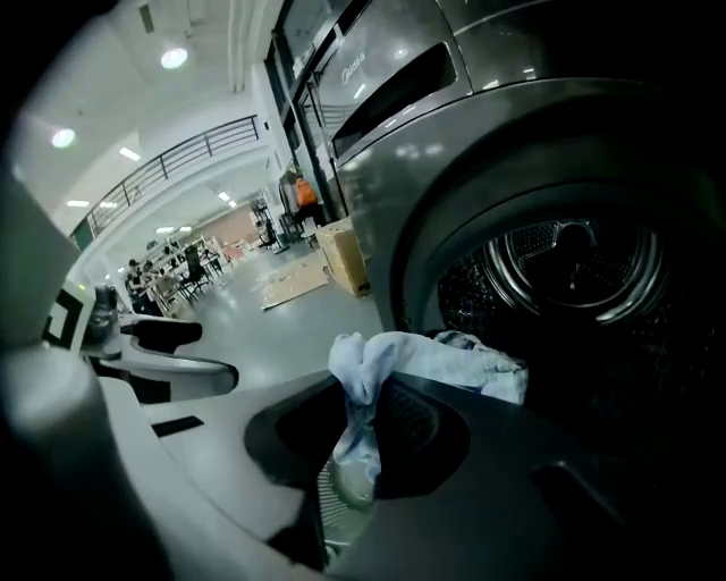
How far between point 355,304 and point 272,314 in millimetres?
733

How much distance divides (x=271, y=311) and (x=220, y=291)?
1.934 m

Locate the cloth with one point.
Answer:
[422,361]

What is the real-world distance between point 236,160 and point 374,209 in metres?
4.892

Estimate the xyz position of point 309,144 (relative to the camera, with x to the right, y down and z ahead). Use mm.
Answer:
(-881, -2271, 2214)

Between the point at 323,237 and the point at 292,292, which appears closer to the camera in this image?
the point at 323,237

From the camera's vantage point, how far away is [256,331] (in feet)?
3.808

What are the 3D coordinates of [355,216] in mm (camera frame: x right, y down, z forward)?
(-12, -99, 231)

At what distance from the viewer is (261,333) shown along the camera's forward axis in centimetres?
113.6

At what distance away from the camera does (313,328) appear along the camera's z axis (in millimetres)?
1040

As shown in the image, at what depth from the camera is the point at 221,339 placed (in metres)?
1.195

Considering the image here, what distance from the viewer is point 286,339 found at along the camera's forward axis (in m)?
1.013

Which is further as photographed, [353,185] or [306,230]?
[306,230]

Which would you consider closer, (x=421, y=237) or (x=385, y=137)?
(x=385, y=137)

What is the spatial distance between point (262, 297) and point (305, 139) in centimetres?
253.0

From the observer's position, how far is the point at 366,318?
997 millimetres

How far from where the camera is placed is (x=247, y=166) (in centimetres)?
325.7

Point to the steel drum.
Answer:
(580, 267)

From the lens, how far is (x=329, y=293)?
135.7 centimetres
